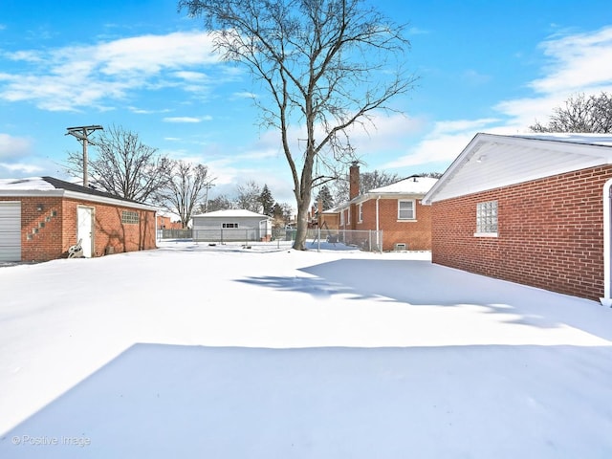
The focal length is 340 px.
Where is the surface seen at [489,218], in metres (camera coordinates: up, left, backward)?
(0.32, -5.32, -9.90)

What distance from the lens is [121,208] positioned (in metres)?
17.7

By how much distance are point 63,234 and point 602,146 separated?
1643 cm

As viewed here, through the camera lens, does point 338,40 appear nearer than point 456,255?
No

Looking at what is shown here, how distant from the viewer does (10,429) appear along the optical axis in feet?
7.57

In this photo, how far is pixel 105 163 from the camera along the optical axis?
35469mm

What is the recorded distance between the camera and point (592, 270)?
20.3 feet

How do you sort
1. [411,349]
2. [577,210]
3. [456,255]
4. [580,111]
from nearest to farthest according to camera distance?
[411,349], [577,210], [456,255], [580,111]

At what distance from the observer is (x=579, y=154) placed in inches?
251

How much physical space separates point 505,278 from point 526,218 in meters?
1.71

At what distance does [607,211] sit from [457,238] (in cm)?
583

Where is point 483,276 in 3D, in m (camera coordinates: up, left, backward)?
(-1.34, -5.01, -9.62)

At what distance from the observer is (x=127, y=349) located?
12.3 ft

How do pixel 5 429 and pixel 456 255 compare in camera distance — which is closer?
pixel 5 429

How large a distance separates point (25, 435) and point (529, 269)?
902 cm

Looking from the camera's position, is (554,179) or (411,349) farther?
(554,179)

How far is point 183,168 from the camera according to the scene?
172ft

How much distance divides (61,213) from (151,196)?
2809cm

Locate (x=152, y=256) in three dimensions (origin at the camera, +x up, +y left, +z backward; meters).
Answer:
(-1.26, 7.11, -15.78)

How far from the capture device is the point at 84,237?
14.7 metres

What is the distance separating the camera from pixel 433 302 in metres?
6.18

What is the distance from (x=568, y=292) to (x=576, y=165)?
8.05 feet

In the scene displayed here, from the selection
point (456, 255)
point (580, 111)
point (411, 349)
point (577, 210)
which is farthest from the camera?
point (580, 111)
